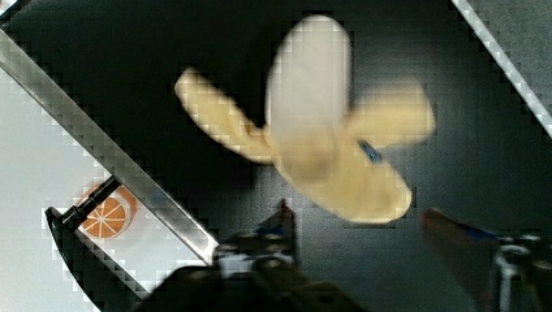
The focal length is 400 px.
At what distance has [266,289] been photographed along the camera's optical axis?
9.7 cm

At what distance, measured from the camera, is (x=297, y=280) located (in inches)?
4.01

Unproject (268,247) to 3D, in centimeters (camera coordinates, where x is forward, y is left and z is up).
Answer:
(12.2, 0.4, -2.9)

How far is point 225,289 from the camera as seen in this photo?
0.106m

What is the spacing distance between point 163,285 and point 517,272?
0.097 m

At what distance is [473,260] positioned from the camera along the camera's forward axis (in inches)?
5.43

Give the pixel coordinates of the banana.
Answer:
[326,130]

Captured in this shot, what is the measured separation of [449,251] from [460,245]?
0.011 metres

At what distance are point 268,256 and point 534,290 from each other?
6.8 centimetres

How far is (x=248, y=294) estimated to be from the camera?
0.339 ft

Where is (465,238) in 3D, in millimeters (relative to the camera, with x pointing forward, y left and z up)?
(144, -66, -31)

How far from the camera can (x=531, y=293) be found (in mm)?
101

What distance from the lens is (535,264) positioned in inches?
4.41

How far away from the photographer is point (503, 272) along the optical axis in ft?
0.390
